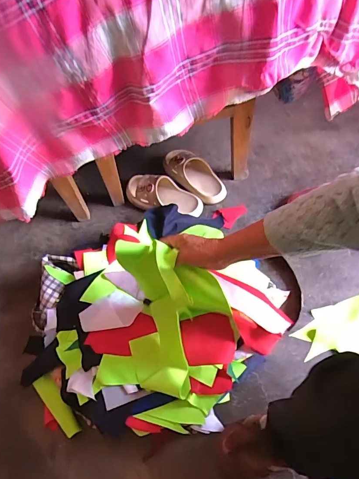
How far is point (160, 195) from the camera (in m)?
0.893
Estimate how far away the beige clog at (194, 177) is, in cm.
95.6
